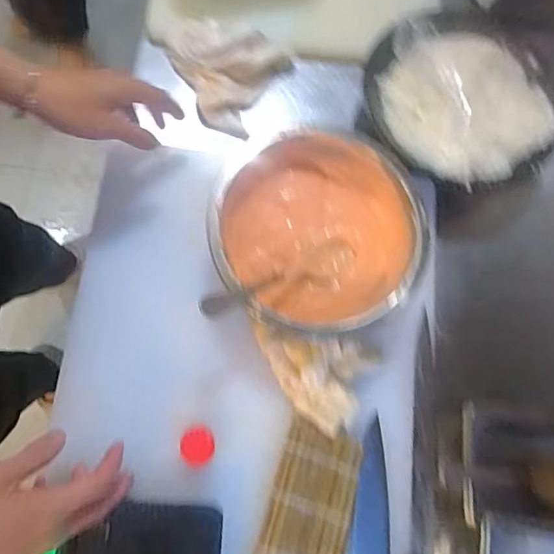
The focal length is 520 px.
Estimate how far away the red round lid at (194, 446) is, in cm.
53.8
